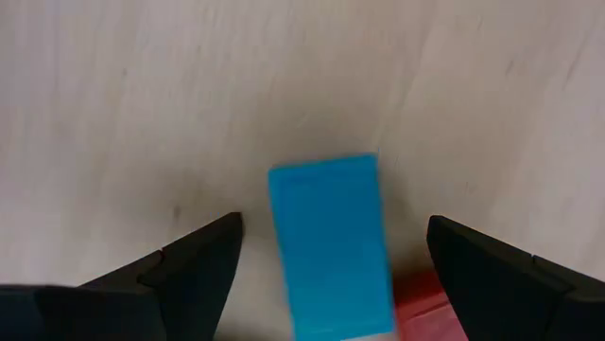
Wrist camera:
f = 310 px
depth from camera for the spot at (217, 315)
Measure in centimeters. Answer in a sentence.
From where the picture was taken, the spot at (217, 315) is about 8.8 cm away.
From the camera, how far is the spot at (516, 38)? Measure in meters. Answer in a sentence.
The z-distance from the camera to the spot at (516, 38) is 0.112 m.
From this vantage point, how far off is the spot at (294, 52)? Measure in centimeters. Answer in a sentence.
Seen from the camera, the spot at (294, 52) lies at a depth of 10.5 cm.
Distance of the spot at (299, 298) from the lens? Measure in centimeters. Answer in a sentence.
Along the camera's viewing axis, the spot at (299, 298) is 10.2 cm out.
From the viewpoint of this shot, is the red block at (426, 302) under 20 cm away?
Yes.
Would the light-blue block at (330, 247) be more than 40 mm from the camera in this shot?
Yes.
